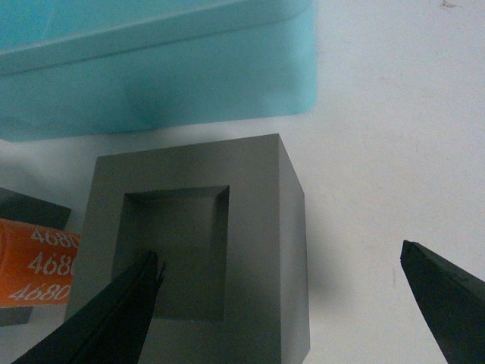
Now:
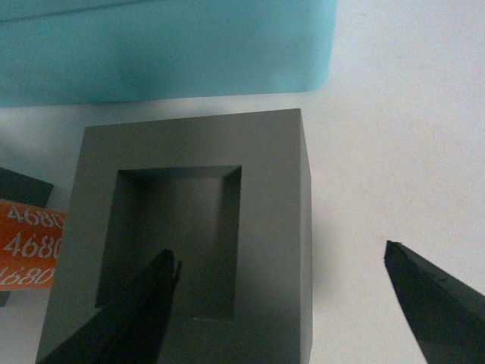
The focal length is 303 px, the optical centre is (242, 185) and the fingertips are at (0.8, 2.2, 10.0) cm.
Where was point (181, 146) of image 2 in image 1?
[178, 171]
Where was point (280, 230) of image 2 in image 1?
[261, 241]
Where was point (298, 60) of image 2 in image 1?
[286, 89]
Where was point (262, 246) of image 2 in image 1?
[247, 256]
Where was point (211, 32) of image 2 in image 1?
[206, 69]
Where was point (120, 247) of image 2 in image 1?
[127, 262]
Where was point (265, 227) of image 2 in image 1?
[249, 239]
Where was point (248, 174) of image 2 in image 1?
[235, 192]
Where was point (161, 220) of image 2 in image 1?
[162, 237]
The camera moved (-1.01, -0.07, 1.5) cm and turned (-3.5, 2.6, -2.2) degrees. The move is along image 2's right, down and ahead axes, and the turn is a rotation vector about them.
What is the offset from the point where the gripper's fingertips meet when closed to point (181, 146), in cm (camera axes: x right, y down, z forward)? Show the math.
In image 1: (178, 171)
Lens distortion: small
Without the rotation = (178, 171) rotated by (3.5, -2.6, 2.2) degrees = (164, 149)
Parallax in x = 164 - 181 = -17 px
Pixels from centre = 164 - 242 = -78 px
Depth = (focal length * move right - pixels from centre * move ahead) / parallax = (303 * (-1.01) - (-78) * 1.5) / (-17) = (-306.03 - (-117)) / (-17) = -189.03 / (-17) = 11.1 cm
Right of the camera = (x - centre x) * depth / focal length = (181 - 242) * 11.1 / 303 = -2.2 cm
Down from the camera = (y - centre y) * depth / focal length = (146 - 185) * 11.1 / 303 = -1.4 cm
From the fingertips = (right, down, depth) - fingertips = (-2.2, -1.4, 11.1) - (0.8, 2.2, 10.0) = (-3.0, -3.6, 1.1) cm
Between the fingers? no
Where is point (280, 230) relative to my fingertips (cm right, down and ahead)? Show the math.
In image 1: (261, 241)
Lens distortion: small
Without the rotation = (261, 241) rotated by (3.5, -2.6, 2.2) degrees = (245, 222)
Parallax in x = 245 - 280 = -35 px
Pixels from centre = 245 - 242 = 3 px
Depth = (focal length * move right - pixels from centre * move ahead) / parallax = (303 * (-1.01) - 3 * 1.5) / (-35) = (-306.03 - 4.5) / (-35) = -310.53 / (-35) = 8.9 cm
Right of the camera = (x - centre x) * depth / focal length = (280 - 242) * 8.9 / 303 = 1.1 cm
Down from the camera = (y - centre y) * depth / focal length = (230 - 185) * 8.9 / 303 = 1.3 cm
From the fingertips = (right, down, depth) - fingertips = (1.1, 1.3, 8.9) - (0.8, 2.2, 10.0) = (0.3, -0.9, -1.1) cm
Between the fingers? maybe
